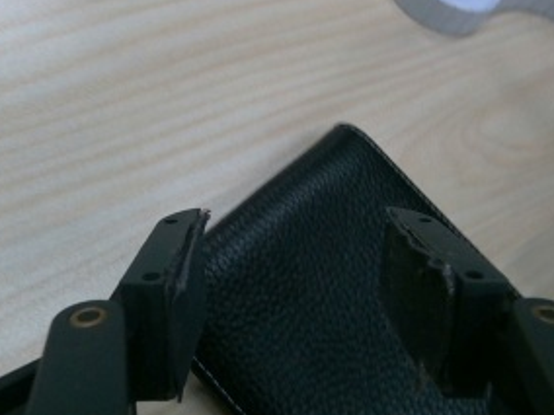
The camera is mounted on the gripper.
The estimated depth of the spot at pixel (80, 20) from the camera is 16 centimetres.
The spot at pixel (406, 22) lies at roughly 22 centimetres from the camera.
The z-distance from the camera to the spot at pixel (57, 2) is 16 centimetres.
